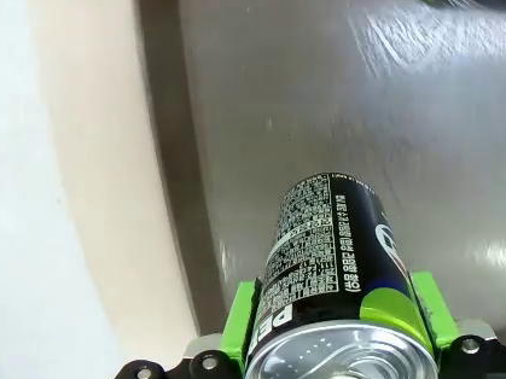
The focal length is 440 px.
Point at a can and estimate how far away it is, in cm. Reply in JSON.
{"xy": [342, 367], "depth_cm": 10.0}
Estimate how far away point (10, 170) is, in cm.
28.0
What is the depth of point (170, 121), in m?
0.250
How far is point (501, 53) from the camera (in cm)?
24.5
